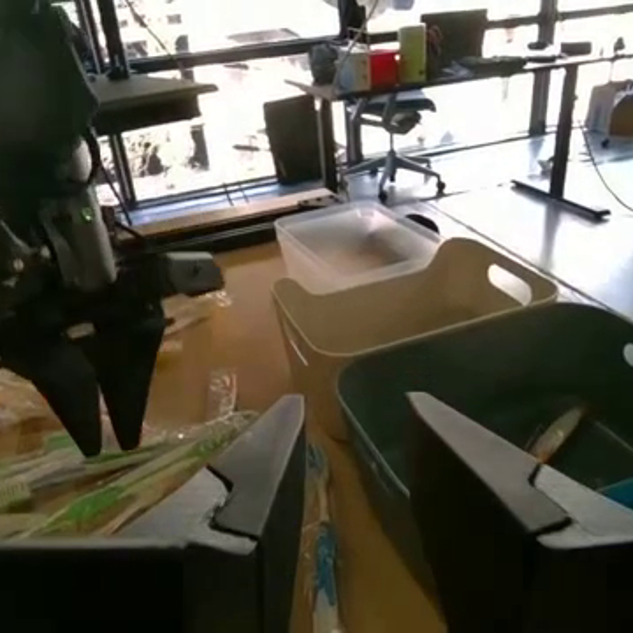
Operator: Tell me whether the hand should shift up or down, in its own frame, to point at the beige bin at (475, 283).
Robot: Down.
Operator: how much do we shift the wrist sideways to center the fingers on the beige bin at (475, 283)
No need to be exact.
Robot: 14 cm right.
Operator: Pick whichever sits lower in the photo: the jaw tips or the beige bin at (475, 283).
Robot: The jaw tips.
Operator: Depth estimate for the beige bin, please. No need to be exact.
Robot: About 51 cm.
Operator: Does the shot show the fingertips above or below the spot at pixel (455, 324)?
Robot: Below.
